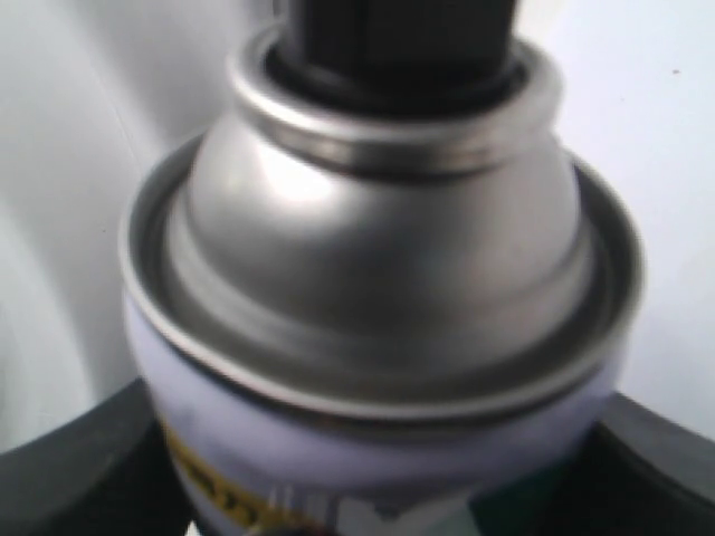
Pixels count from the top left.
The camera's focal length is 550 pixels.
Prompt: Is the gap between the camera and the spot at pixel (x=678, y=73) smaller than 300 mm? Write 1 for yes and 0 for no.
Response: 1

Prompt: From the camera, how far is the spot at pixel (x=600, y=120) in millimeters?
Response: 179

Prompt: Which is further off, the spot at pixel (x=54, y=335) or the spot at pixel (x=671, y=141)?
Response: spot at pixel (x=54, y=335)

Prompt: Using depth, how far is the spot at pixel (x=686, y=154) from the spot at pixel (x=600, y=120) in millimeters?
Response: 33

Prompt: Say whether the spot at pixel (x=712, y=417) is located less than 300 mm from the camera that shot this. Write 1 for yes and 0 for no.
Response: 1

